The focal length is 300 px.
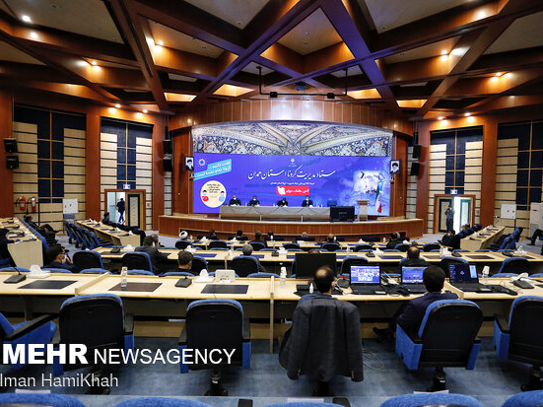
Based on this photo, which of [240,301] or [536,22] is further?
[536,22]

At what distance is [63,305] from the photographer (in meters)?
2.42

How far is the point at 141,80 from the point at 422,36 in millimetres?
8354

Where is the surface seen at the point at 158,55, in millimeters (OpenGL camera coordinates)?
(-2935, 3848, -7983)

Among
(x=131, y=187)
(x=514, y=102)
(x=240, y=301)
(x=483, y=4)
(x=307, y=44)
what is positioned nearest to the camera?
(x=240, y=301)

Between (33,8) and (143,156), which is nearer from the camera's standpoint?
(33,8)

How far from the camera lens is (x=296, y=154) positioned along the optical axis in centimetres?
1310

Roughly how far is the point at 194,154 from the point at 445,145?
11.4 meters

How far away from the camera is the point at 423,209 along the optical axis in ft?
45.4

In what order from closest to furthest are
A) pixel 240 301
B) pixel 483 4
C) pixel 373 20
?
pixel 240 301
pixel 483 4
pixel 373 20

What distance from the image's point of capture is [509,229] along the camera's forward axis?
11.8 m

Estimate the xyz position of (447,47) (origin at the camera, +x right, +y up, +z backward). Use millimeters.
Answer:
(4474, 3941, -7425)

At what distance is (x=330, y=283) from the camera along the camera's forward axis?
7.92ft

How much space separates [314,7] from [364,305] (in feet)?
15.9

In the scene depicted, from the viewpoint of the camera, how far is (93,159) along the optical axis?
12257 millimetres

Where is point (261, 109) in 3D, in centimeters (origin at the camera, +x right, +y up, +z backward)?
(-36, 365, -1179)

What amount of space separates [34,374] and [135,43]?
6419 millimetres

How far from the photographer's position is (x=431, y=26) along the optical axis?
592 cm

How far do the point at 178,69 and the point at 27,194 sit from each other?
7.55 meters

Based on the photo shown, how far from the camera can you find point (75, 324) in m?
2.49

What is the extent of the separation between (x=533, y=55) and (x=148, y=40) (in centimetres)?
923

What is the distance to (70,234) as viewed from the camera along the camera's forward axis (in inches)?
421

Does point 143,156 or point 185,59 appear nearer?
point 185,59
